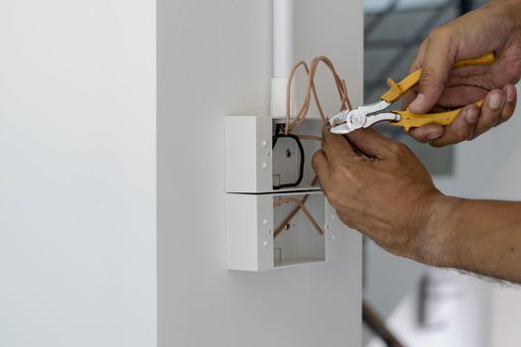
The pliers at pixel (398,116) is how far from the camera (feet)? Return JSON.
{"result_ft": 4.1}

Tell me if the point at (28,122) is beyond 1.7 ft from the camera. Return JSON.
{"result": true}

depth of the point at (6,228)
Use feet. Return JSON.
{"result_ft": 4.4}

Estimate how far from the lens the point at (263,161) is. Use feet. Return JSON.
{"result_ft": 4.1}

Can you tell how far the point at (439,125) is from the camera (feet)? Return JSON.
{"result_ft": 4.1}

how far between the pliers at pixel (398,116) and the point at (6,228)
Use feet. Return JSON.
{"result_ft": 1.3}

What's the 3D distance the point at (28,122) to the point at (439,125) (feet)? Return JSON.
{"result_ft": 1.3}

